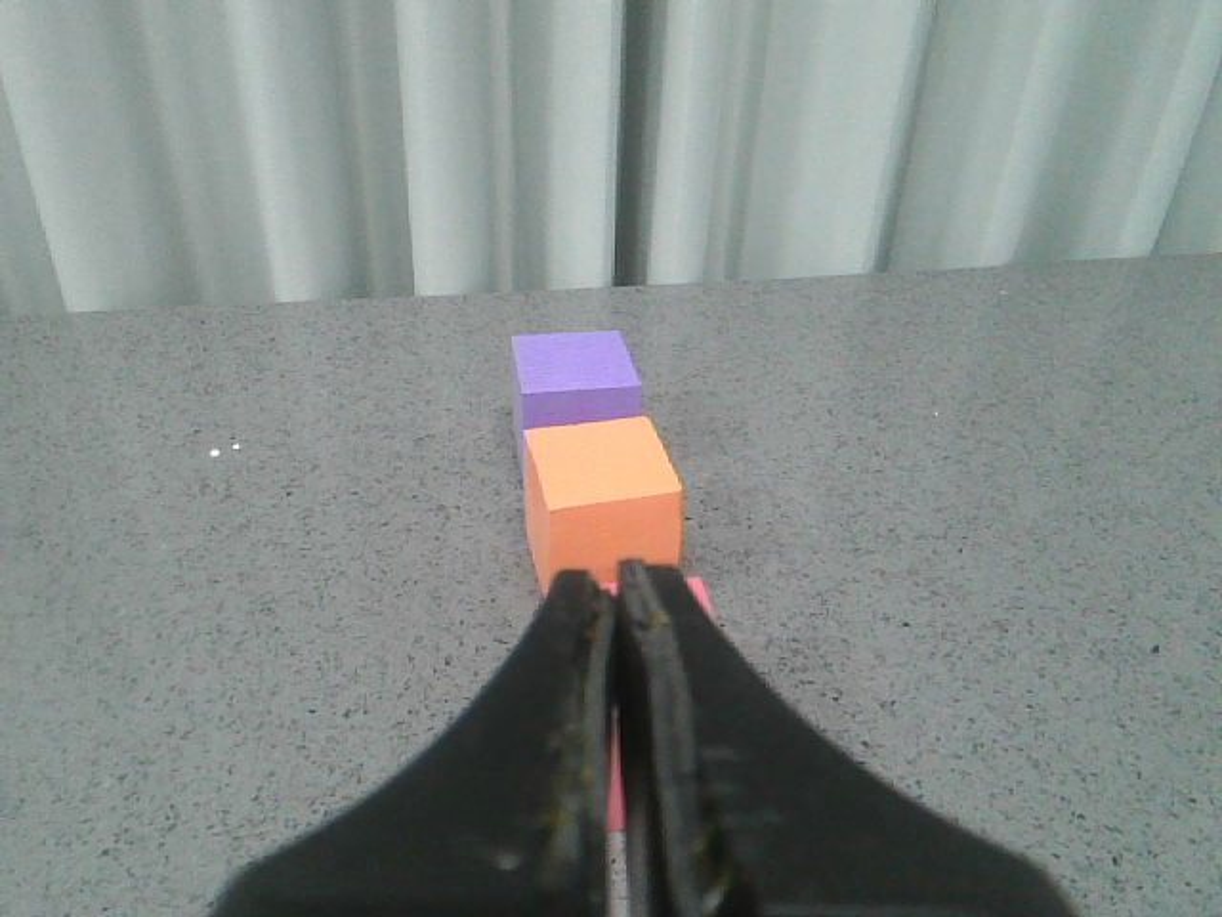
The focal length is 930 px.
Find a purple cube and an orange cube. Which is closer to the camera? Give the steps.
Purple cube: pixel (575, 377), depth ≈ 47.3 cm
Orange cube: pixel (604, 491), depth ≈ 39.2 cm
Depths: 39.2 < 47.3
Answer: orange cube
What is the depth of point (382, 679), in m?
0.384
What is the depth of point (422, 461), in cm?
51.0
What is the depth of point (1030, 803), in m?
0.346
